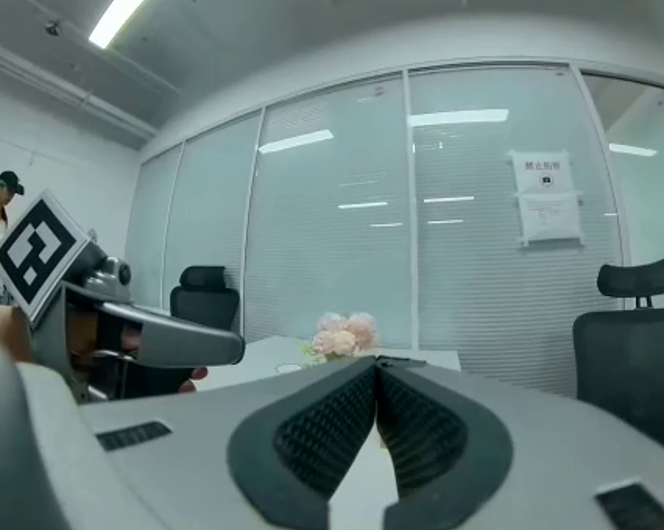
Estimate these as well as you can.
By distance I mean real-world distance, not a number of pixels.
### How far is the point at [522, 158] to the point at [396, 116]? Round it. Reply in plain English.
Around 76cm.

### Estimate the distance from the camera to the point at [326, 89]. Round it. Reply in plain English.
143cm from the camera.

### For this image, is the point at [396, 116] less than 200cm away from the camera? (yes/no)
Yes.

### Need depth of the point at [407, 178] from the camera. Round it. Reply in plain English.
The point at [407, 178] sits about 115cm away.

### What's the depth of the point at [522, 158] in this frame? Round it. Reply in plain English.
The depth is 87cm.

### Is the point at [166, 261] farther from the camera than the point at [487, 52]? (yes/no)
Yes.

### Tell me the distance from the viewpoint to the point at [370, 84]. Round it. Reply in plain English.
About 129cm.

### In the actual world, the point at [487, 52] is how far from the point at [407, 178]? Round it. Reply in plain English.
Around 106cm.

